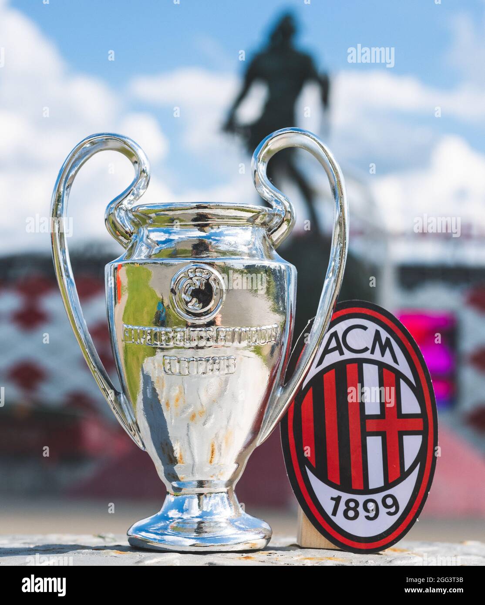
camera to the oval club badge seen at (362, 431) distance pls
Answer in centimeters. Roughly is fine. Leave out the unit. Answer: 43
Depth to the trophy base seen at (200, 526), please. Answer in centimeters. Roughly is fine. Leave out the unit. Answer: 41
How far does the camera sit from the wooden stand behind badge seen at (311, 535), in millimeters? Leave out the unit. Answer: 429
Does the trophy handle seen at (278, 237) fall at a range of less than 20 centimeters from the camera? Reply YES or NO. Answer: NO
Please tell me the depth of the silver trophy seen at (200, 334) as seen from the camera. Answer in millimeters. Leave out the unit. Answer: 397
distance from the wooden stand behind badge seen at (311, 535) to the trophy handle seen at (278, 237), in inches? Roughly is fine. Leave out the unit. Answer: 4
